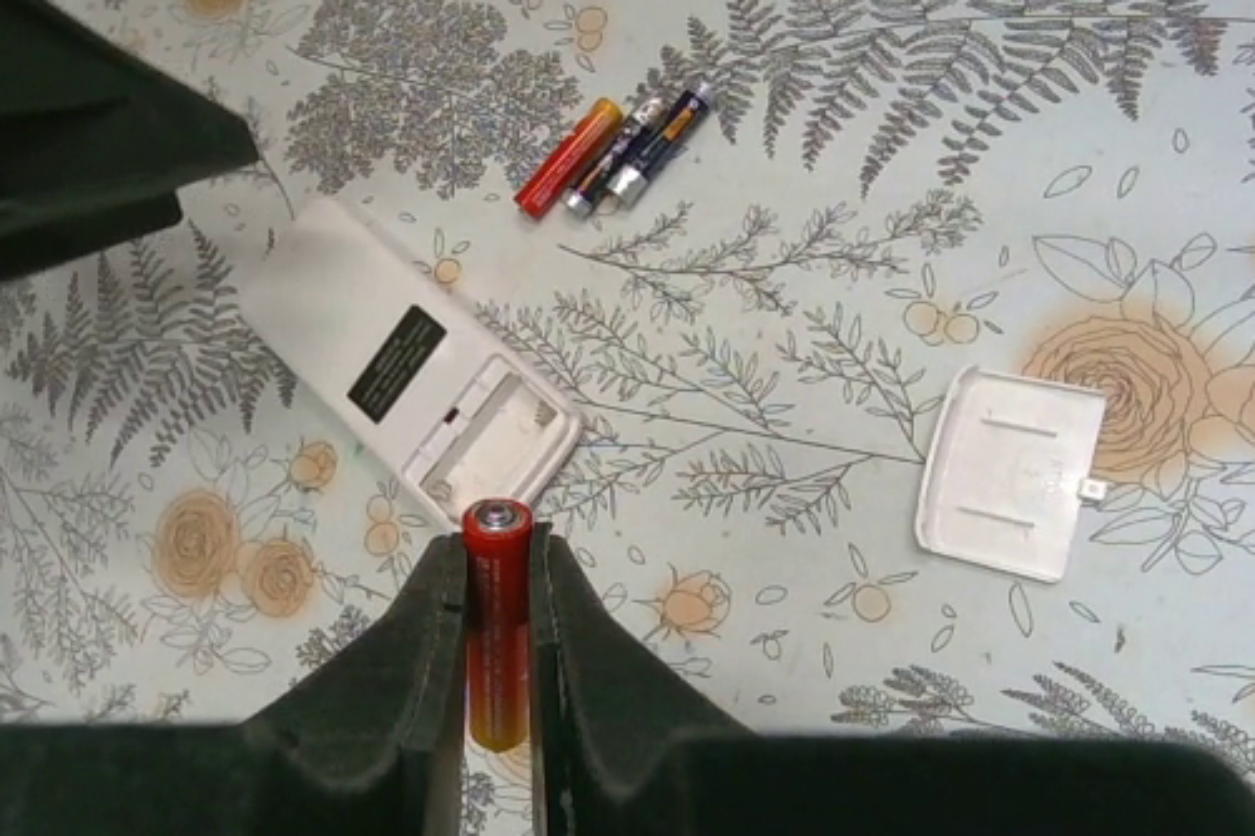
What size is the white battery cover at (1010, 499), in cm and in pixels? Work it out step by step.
Actual span: about 4.7 cm
Endpoints: (993, 565), (1041, 383)
Apparent span = sqrt((1041 - 993)^2 + (565 - 383)^2) = 188 px
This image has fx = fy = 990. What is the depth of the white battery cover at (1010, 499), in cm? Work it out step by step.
Distance from the camera = focal length * actual span / apparent span = 990 * 4.7 / 188 = 24.8 cm
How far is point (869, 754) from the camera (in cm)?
3.4
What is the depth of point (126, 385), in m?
0.386
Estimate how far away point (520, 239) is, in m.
0.322
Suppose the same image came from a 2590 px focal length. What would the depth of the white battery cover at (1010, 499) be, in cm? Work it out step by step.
Distance from the camera = focal length * actual span / apparent span = 2590 * 4.7 / 188 = 64.8 cm
